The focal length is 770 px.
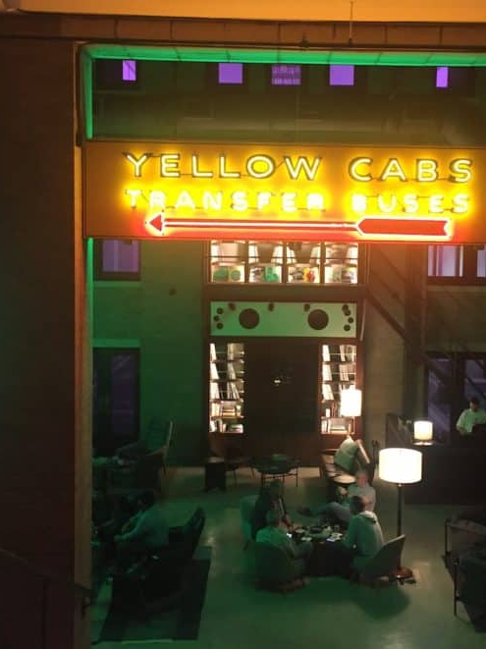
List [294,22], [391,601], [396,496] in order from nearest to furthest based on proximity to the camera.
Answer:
[294,22] → [391,601] → [396,496]

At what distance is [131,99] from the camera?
48.3ft

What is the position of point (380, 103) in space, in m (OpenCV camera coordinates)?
(2.70, -4.35, 14.78)

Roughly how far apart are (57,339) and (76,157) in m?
1.57

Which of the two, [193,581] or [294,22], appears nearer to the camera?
[294,22]

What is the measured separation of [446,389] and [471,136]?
5137 millimetres

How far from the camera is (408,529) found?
1212cm

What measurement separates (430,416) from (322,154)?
1021 cm

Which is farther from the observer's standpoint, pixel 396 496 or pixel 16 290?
pixel 396 496

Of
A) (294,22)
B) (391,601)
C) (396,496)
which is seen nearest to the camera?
(294,22)

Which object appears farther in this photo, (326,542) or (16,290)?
(326,542)

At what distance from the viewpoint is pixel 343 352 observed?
1596 centimetres

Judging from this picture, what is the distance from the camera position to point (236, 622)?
9032 millimetres

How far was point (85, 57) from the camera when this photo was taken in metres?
6.77

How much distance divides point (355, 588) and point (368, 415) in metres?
6.14

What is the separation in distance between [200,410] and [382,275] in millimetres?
4641

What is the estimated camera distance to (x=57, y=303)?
673 cm

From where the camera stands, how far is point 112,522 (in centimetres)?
1106

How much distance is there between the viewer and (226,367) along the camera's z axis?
52.9ft

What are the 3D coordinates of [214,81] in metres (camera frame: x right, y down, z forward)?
(-0.55, -4.75, 14.90)

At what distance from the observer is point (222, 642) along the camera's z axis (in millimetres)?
8557

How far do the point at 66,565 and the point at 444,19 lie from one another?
567cm

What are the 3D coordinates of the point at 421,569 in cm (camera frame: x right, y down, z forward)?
(247, 338, 1053)
